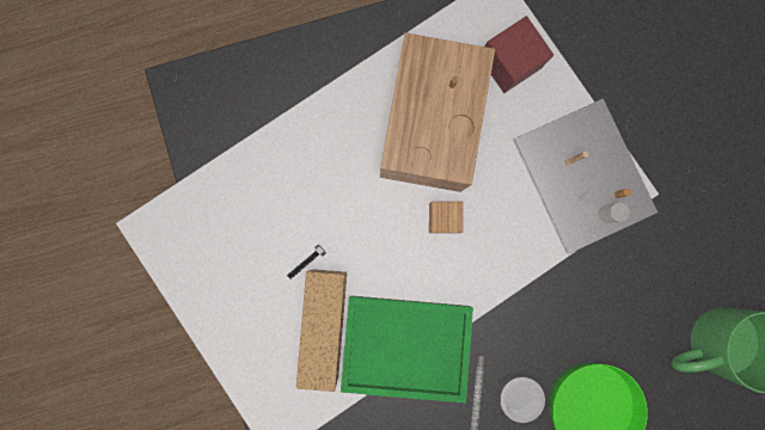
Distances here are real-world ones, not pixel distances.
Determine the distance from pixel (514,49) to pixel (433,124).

12.8 cm.

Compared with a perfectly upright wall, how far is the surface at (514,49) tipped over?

90°.

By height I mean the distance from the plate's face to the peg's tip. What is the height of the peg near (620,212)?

3.4 cm.

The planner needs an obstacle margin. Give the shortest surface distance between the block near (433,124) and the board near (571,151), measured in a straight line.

4.9 cm.

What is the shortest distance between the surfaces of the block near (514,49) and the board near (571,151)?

5.2 cm.

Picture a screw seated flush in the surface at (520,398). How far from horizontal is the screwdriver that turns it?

90°.

